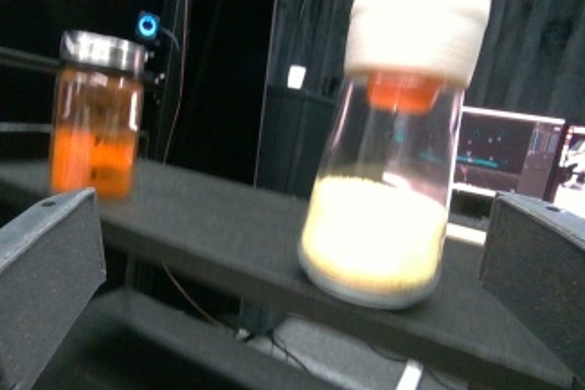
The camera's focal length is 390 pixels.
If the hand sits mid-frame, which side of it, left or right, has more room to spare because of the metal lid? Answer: right
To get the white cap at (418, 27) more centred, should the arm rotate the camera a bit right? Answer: yes
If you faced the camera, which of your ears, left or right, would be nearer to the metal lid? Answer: right
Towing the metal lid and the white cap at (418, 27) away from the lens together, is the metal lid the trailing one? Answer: no
